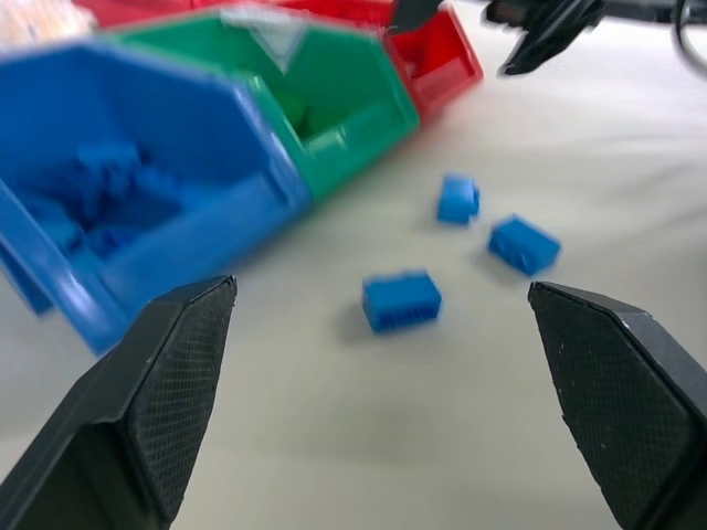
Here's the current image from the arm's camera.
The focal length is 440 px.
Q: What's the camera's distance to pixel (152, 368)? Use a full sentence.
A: Pixel (152, 368) has a depth from the camera of 0.062 metres.
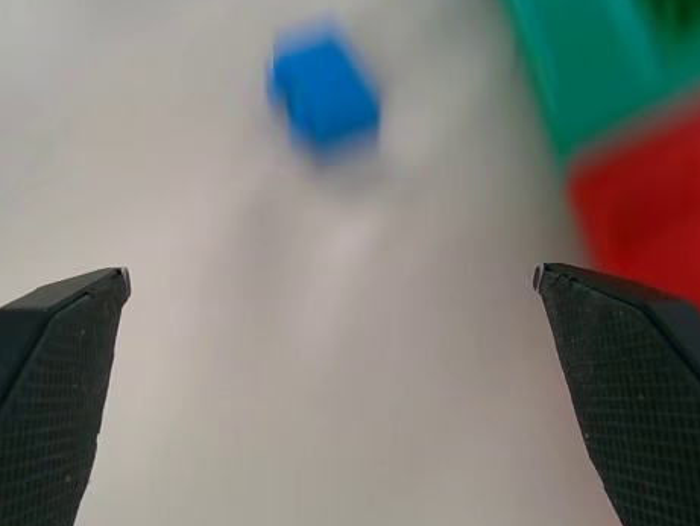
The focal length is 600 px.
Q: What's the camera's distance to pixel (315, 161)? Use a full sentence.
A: Pixel (315, 161) has a depth from the camera of 0.182 metres.
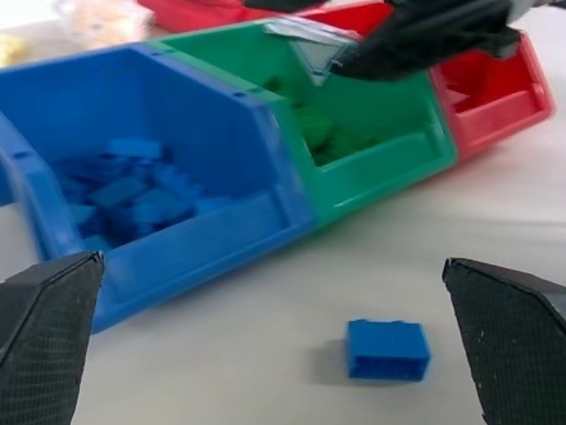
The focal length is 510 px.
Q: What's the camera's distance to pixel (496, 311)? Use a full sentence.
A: Pixel (496, 311) has a depth from the camera of 0.086 metres.
